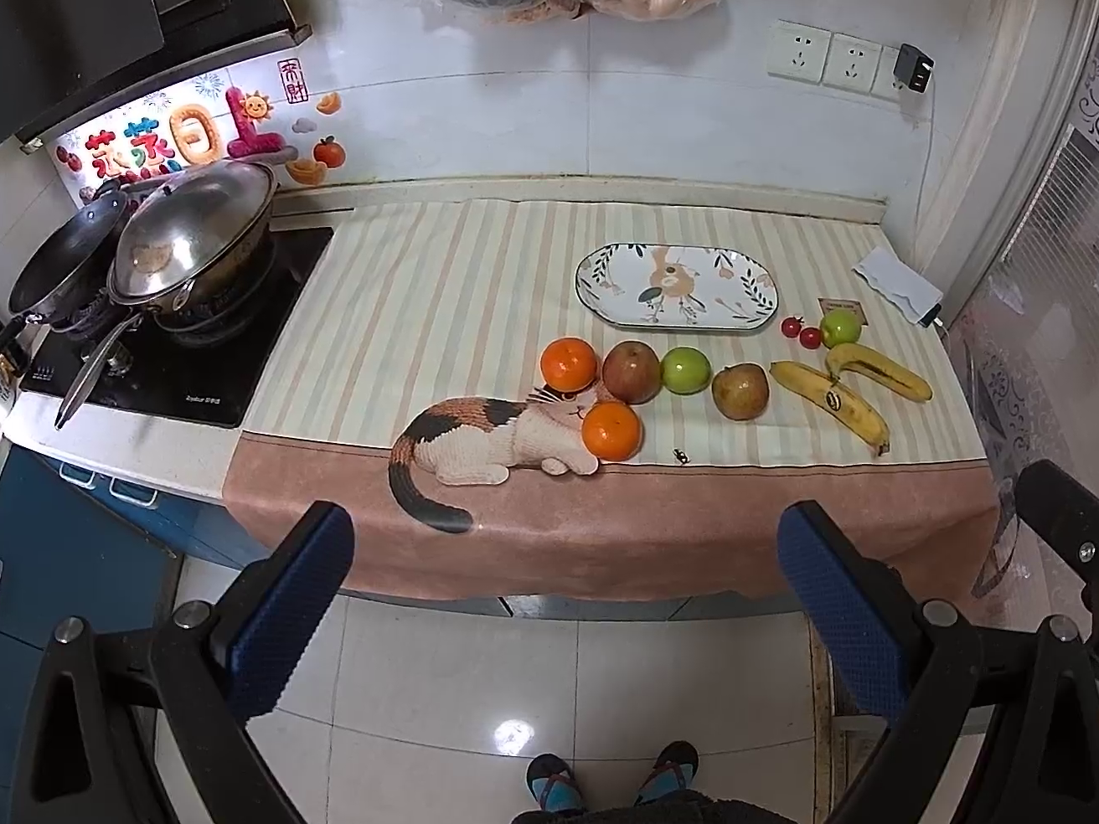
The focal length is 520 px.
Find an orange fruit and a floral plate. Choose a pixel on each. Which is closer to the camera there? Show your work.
Orange fruit: at (567, 361), depth ≈ 57.5 cm
Floral plate: at (637, 285), depth ≈ 70.3 cm
Depths: 57.5 < 70.3
Answer: orange fruit
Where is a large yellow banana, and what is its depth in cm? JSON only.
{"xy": [804, 379], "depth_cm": 58.0}
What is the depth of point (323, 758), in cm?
86.2
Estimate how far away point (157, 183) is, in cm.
77.5
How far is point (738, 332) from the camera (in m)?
0.658
